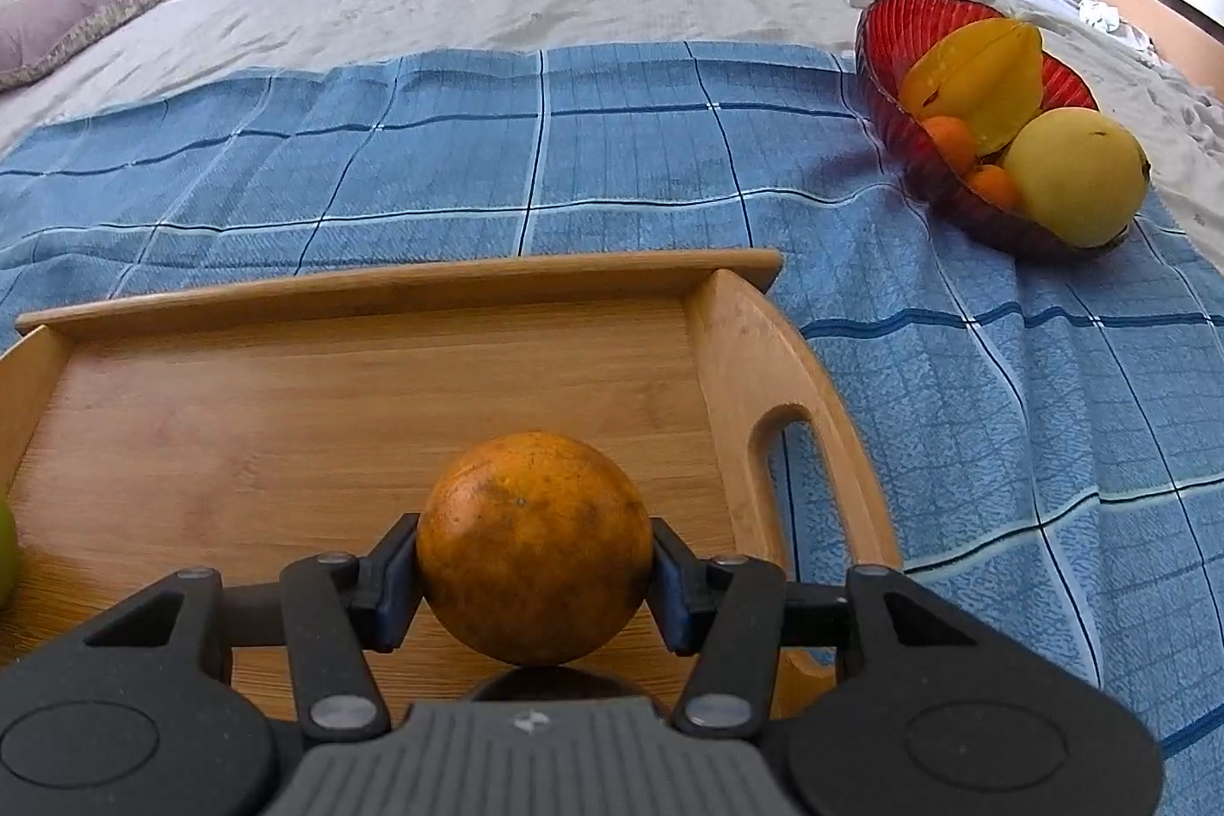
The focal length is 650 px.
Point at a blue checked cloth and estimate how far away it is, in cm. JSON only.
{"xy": [1014, 427], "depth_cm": 19.3}
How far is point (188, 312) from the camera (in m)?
0.26
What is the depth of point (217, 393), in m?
0.24
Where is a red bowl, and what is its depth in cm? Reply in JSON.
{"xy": [881, 53], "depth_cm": 31.6}
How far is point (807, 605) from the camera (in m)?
0.08
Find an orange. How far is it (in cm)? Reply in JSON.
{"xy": [534, 543], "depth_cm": 10.9}
